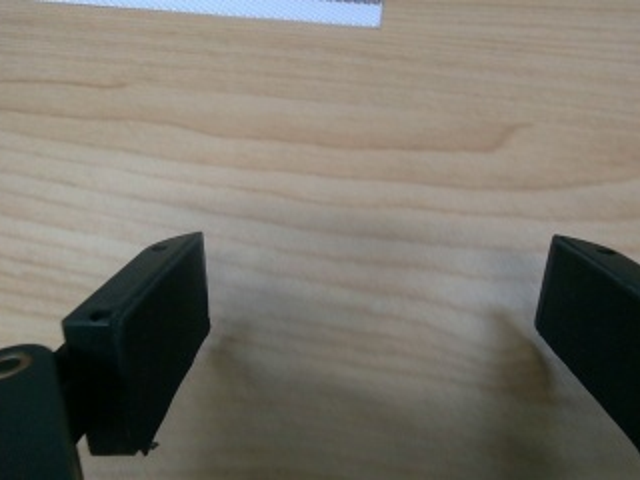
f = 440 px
> From where this photo was taken, how far away is point x=513, y=95?
6 inches
> Please estimate how far point x=541, y=459 lies from point x=225, y=339.
3 inches
> delta depth point x=217, y=105 vs point x=605, y=273?
3 inches
> Say how far point x=623, y=175 is from point x=217, y=105.
5 inches
> Is point x=541, y=459 further back in the scene than point x=615, y=139? Yes or no?
no
> Please report the distance between the lens and point x=225, y=339.
4 inches
